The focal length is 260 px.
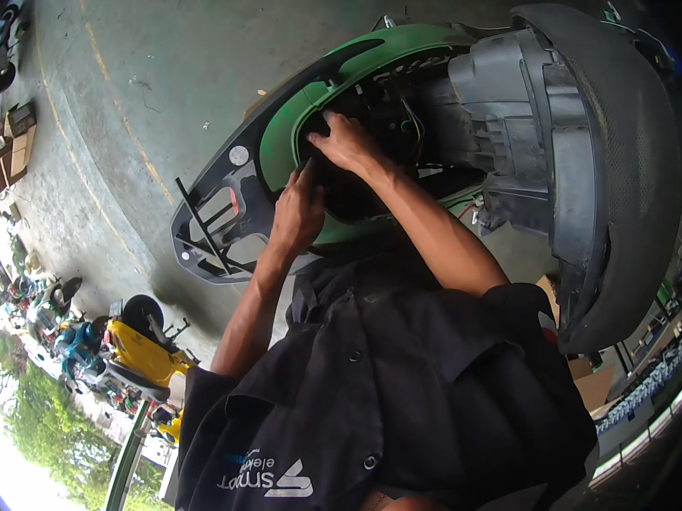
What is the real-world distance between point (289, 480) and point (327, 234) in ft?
1.454

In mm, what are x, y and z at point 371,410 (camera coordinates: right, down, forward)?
(27, 130, 191)

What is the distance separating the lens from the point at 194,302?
6.203 ft

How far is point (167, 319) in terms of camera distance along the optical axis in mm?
2306

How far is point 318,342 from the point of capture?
10.24 inches

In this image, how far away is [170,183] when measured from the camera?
51.50 inches

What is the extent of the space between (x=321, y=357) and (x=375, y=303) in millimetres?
94

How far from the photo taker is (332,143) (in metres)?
0.362

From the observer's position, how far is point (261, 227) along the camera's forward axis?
1.400 feet

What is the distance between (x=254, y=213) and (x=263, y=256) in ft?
0.325

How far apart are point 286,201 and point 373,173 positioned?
127 millimetres

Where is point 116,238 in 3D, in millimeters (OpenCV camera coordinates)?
(-1948, -142, 1666)

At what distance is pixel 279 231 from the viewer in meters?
0.351

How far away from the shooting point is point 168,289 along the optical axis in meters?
1.977

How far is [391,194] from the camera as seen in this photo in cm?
33.8

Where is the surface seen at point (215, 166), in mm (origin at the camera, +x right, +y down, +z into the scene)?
(-199, -142, 368)
